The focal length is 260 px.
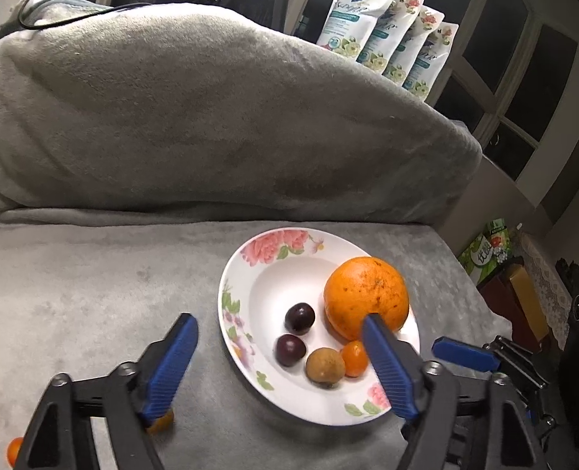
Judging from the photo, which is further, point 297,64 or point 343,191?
point 343,191

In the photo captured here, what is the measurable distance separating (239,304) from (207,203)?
118 mm

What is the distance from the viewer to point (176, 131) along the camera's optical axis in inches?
6.93

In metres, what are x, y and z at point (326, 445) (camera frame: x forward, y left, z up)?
(0.135, -0.028, -0.147)

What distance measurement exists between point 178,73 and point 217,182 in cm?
10.6

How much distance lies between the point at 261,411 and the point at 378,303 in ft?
0.38

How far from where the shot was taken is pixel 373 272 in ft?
0.64

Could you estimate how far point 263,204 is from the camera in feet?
0.89

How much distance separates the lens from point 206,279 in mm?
207

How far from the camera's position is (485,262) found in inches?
24.13

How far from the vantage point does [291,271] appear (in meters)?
0.23

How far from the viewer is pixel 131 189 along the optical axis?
0.648 feet

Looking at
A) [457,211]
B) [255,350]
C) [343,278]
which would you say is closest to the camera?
[255,350]

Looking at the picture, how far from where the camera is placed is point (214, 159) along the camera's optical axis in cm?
20.7

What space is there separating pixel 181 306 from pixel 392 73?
51.5 centimetres

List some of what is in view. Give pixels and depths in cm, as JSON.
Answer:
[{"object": "small kumquat", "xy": [354, 358], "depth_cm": 17.3}, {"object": "grey cushion", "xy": [185, 108], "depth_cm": 16.5}, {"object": "white floral plate", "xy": [268, 279], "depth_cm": 21.5}, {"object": "brown longan", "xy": [325, 366], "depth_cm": 16.1}]

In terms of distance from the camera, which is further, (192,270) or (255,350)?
(192,270)

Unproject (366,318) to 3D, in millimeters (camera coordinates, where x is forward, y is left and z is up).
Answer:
(112, -36, -39)
